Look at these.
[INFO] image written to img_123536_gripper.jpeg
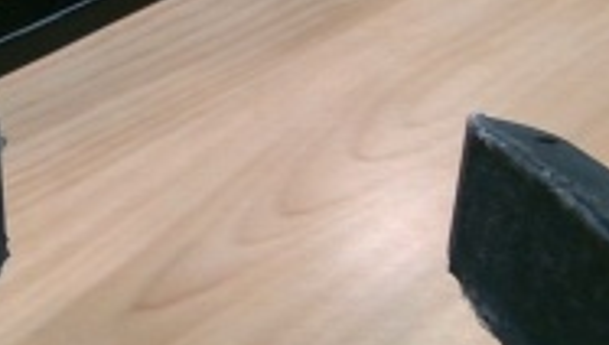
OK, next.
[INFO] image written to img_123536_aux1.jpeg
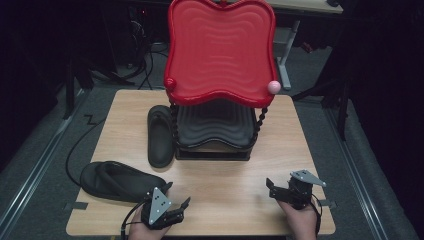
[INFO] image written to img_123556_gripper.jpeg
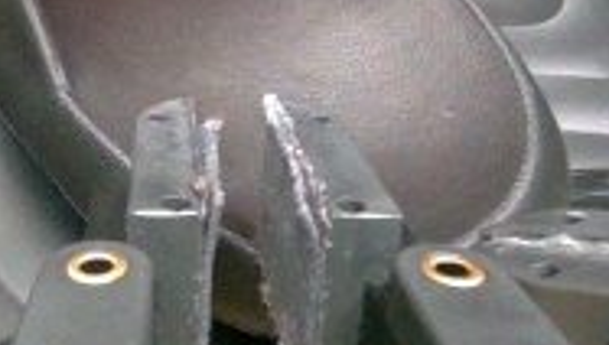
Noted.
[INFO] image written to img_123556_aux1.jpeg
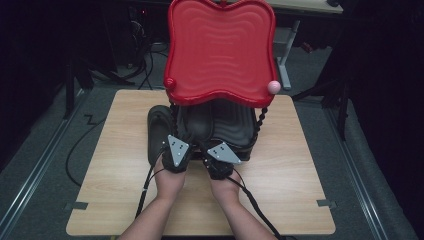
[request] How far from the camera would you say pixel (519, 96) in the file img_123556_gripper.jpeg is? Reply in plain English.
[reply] It's about 122 mm away.
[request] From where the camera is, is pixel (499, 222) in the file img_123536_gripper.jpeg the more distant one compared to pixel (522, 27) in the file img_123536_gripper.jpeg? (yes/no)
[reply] No.
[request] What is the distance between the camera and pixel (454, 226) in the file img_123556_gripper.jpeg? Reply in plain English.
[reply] I'd say 108 mm.
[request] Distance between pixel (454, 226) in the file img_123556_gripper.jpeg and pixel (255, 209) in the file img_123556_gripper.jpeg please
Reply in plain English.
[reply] Just about 29 mm.
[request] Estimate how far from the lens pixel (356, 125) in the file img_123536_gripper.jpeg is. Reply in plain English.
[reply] It's 215 mm away.
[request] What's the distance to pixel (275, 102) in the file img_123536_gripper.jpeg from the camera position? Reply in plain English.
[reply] It's about 221 mm away.
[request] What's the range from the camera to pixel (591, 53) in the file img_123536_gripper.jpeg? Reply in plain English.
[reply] The camera is 245 mm from pixel (591, 53) in the file img_123536_gripper.jpeg.
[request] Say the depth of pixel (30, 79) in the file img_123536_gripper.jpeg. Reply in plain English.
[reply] The depth is 223 mm.
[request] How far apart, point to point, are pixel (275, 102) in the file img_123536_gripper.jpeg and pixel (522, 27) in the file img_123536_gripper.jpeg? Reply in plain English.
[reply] Just about 92 mm.
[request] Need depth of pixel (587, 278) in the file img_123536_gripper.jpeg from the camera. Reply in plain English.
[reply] 81 mm, roughly.
